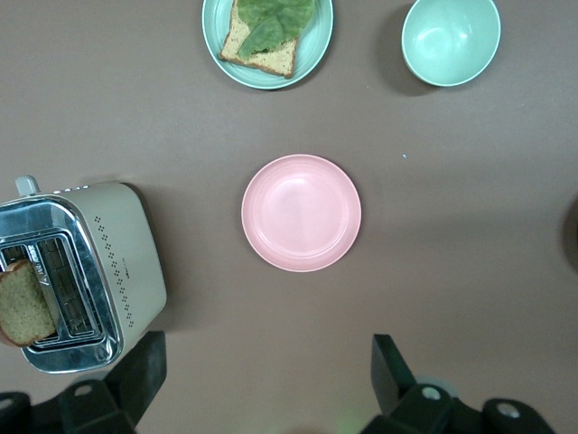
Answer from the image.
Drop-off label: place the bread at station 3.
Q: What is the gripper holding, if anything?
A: Nothing
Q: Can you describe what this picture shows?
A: A tabletop seen from above with a toaster, several pieces of tableware, some bread and dark gripper parts at the bottom edge.
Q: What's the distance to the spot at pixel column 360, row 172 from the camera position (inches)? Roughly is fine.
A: Roughly 23 inches.
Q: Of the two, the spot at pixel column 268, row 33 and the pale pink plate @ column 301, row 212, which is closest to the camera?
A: That would be the spot at pixel column 268, row 33.
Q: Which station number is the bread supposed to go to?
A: Station 3
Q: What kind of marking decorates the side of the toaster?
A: Small dark dotted pattern
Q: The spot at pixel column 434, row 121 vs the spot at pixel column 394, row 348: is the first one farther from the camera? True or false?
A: true
